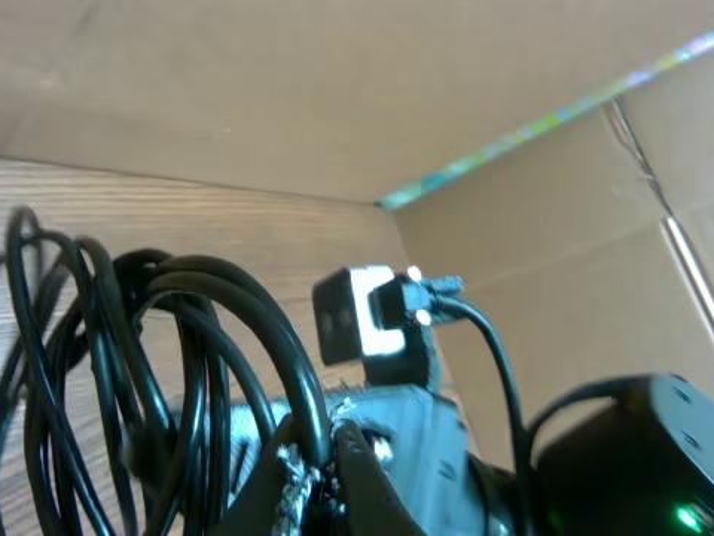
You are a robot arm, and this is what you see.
[request] What's the distance from my viewpoint to pixel [704, 84]? (Unit: centimeters)
[reply] around 74.9 cm
[request] What's the distance from my viewpoint to pixel [622, 331]? (Unit: centimeters)
[reply] around 81.5 cm
[request] What's the distance from my viewpoint to pixel [365, 130]? (Unit: centimeters)
[reply] around 65.2 cm
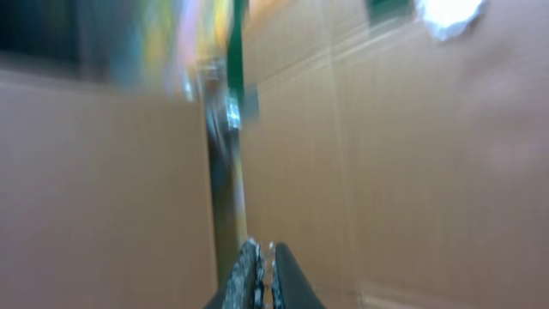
[request] What's the distance from my viewpoint to pixel [272, 139]? (Unit: centimeters)
[reply] around 43.7 cm
[request] What's the distance from my viewpoint to pixel [475, 247]? (Unit: centimeters)
[reply] around 24.3 cm
[request] What's the distance from my viewpoint to pixel [486, 68]? (Unit: centimeters)
[reply] around 24.5 cm
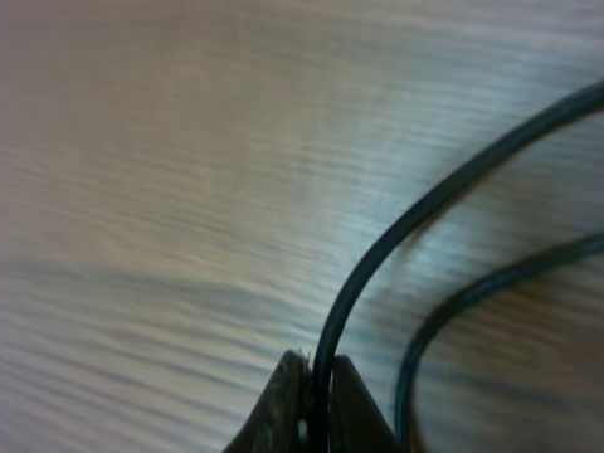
[request] What's the distance from my viewpoint to pixel [339, 269]? (Unit: centimeters)
[reply] around 13.6 cm
[request] What's the distance from my viewpoint to pixel [117, 263]? (Unit: centimeters)
[reply] around 17.6 cm
[request] What's the distance from my viewpoint to pixel [234, 127]? (Unit: centimeters)
[reply] around 14.9 cm
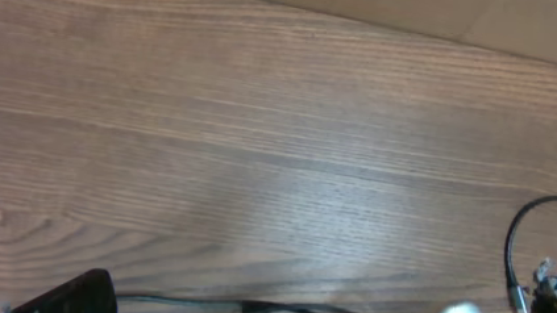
[request] What's the distance from my viewpoint to pixel [346, 163]? (Unit: centimeters)
[reply] around 42.1 cm
[request] What's the distance from my viewpoint to pixel [157, 207]? (Unit: centimeters)
[reply] around 40.3 cm
[request] What's the distance from my viewpoint to pixel [270, 124]? (Unit: centimeters)
[reply] around 42.6 cm
